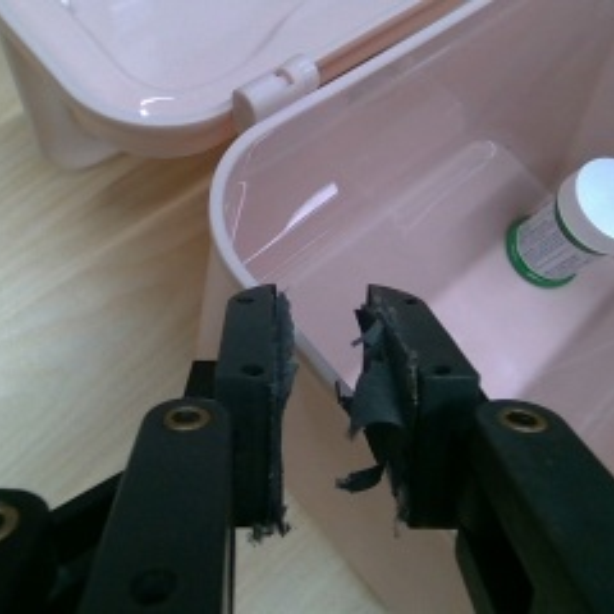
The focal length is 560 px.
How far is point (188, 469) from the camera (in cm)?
6.3
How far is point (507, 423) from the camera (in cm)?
7.1
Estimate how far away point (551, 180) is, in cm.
28.9
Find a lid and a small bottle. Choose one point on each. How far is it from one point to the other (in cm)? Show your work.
Lid: pixel (149, 60), depth ~ 15.4 cm
Small bottle: pixel (602, 218), depth ~ 22.5 cm
Difference in the image plane ~ 17.2 cm
Depth difference = 22.5 - 15.4 = 7.1 cm
Distance = sqrt(difference in the image plane**2 + depth difference**2) = sqrt(17.2**2 + 7.1**2) = 18.6 cm
